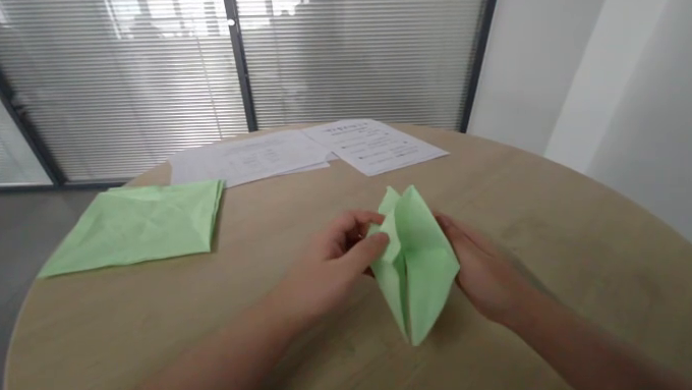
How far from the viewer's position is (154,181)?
60.5cm

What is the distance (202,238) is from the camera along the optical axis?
1.532 feet

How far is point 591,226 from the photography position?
50.8 cm

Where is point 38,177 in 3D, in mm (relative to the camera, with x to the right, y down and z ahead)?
(-1786, -127, 1790)

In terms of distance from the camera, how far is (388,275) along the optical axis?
0.326 m

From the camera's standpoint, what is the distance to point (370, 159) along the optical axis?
67.1 centimetres

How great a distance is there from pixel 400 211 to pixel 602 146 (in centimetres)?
123.6

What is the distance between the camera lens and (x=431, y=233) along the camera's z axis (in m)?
0.303

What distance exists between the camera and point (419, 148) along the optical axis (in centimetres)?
72.5

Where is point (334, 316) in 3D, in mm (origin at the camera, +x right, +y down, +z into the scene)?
(-15, 157, 389)

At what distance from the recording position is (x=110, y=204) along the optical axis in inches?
20.82

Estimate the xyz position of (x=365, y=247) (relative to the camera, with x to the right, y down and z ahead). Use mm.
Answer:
(15, 56, 314)

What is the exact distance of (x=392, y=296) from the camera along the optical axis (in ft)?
1.089
